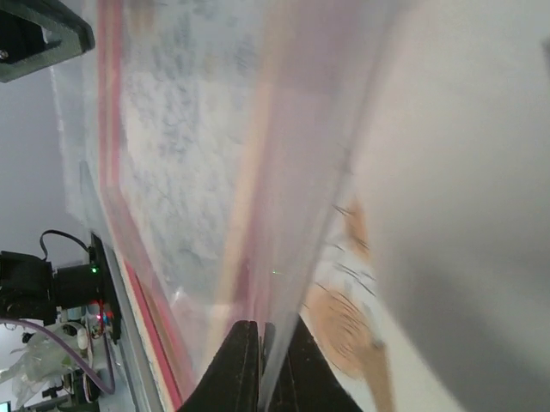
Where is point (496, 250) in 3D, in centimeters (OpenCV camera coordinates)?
(4.5, 0.9, 7.7)

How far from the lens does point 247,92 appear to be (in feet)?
0.521

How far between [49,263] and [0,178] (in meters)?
0.300

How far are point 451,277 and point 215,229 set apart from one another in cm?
13.5

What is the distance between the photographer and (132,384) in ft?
1.442

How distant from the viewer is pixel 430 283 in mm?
91

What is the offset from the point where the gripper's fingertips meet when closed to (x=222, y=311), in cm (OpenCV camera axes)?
(-2.6, 2.4, 10.8)

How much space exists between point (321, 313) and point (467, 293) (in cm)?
5.5

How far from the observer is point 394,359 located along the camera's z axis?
102mm

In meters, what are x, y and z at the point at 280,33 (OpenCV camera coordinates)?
(0.002, -0.063, 0.134)

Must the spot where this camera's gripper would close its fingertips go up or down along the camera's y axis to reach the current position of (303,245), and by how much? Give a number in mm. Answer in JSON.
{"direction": "up", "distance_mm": 21}

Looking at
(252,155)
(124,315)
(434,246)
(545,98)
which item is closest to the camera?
(545,98)

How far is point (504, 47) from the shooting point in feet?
0.239

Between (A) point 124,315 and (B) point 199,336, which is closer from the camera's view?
(B) point 199,336

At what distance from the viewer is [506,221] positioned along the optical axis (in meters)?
0.075

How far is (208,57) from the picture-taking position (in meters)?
0.187

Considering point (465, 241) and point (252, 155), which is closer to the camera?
point (465, 241)

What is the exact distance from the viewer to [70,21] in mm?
226

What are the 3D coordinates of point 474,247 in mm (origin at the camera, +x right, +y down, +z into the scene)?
(43, 9, 81)

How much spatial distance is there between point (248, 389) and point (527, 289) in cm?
5.6

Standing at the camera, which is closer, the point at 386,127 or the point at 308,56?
the point at 386,127

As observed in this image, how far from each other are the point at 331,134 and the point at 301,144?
0.053 feet

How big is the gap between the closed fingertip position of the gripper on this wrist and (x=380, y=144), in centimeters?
6.0

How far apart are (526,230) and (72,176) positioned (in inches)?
31.93

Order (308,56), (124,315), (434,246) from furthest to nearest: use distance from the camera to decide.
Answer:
(124,315), (308,56), (434,246)

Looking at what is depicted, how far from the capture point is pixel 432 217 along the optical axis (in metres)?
0.089

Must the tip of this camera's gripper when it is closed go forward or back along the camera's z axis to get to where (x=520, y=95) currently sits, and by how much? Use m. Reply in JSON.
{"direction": "back", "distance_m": 0.024}
